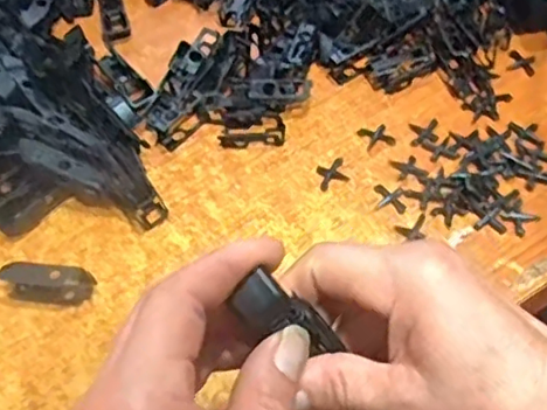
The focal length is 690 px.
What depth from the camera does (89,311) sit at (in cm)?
37.7

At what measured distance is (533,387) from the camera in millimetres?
230

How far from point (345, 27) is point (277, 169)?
11.4 cm

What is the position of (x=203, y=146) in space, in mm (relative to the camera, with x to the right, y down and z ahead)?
(-43, -37, 439)

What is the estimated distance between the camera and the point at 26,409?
1.135 ft

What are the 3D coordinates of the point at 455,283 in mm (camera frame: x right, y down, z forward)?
(65, 28, 243)

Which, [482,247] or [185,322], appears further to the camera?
[482,247]

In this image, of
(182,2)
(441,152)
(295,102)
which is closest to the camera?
(441,152)

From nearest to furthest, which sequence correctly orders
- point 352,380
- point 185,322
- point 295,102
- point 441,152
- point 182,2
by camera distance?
point 185,322 → point 352,380 → point 441,152 → point 295,102 → point 182,2

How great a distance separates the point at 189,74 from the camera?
462mm

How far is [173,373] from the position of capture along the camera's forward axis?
8.15 inches

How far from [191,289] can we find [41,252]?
0.678 ft

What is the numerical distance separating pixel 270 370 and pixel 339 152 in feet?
0.68

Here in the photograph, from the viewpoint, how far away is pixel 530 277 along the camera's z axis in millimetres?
349

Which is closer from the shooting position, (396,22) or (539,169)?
(539,169)

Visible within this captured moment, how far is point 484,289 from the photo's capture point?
24.7cm

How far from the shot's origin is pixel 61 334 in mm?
370

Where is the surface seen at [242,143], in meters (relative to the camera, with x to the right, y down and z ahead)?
(-0.019, -0.039, 0.436)

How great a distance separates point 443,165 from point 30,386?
0.831ft

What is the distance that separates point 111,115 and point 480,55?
0.24m

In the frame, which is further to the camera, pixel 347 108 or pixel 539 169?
pixel 347 108

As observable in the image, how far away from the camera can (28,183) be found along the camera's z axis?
424mm

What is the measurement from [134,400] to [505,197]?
254mm
